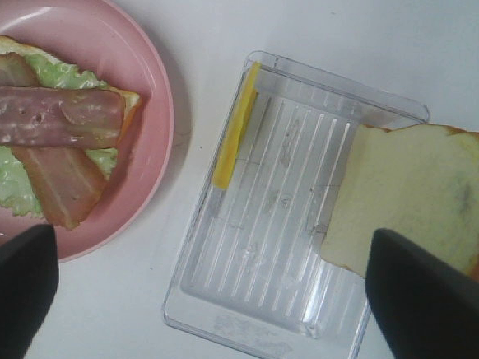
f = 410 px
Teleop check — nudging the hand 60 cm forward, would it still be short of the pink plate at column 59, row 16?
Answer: no
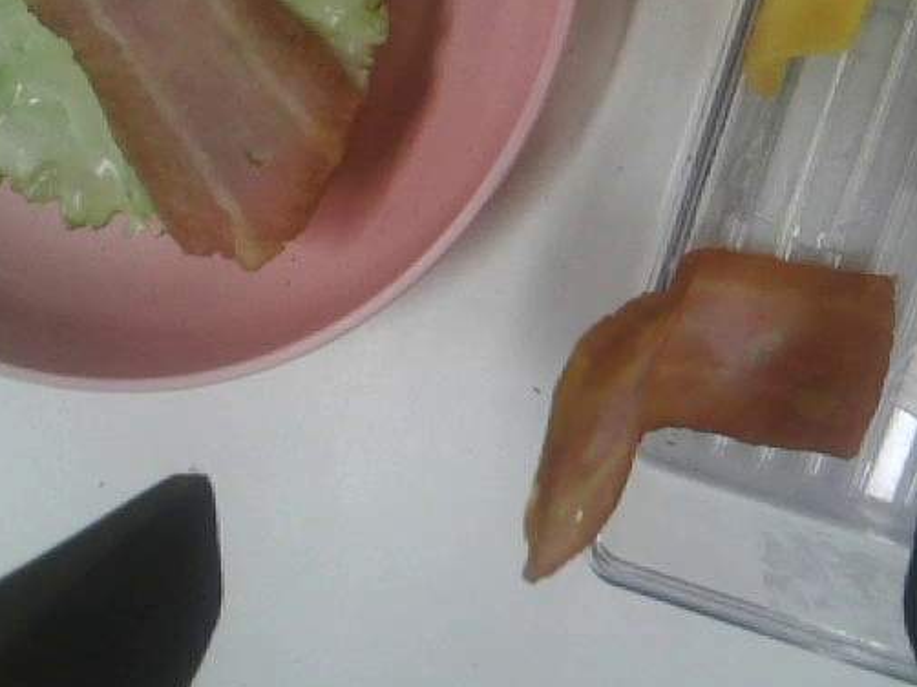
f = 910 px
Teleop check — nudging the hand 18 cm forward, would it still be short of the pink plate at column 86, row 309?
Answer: no
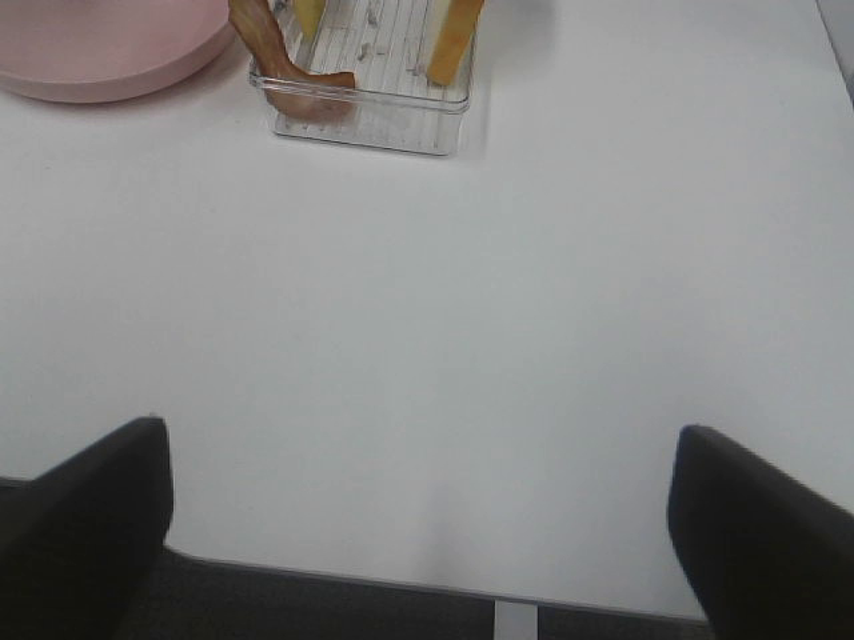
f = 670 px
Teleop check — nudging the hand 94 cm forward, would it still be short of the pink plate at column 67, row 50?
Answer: no
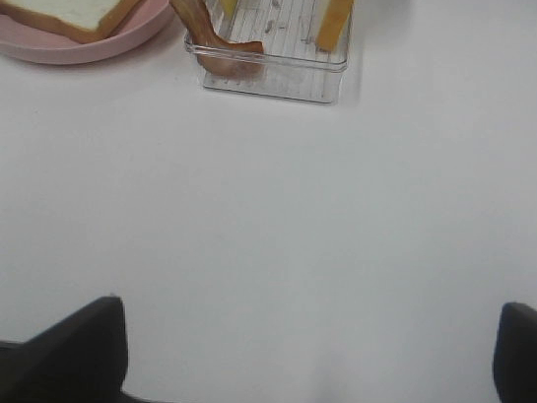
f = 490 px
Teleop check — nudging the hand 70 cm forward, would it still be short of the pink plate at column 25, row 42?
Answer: no
